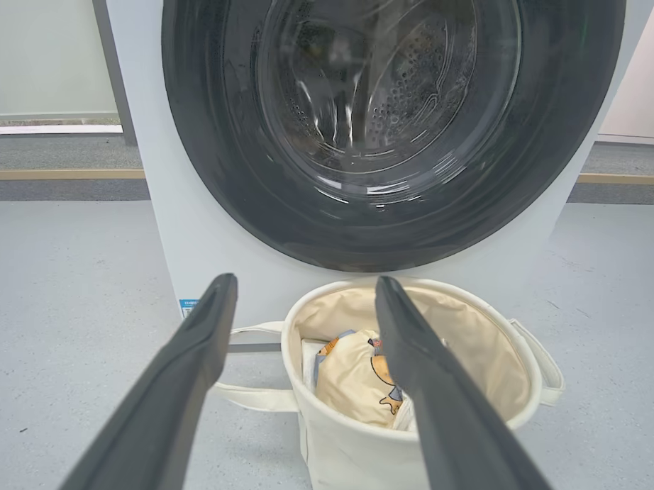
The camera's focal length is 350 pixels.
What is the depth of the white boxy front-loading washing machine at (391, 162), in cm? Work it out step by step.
True size ≈ 59.5 cm
Edges: (143, 162), (583, 162)
Apparent size = 583 − 143 = 440 px
Distance = focal length × true size / apparent size = 350 × 59.5 / 440 = 47.3 cm
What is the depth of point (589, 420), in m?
0.584
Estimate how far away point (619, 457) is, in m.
0.531
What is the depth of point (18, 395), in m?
0.600
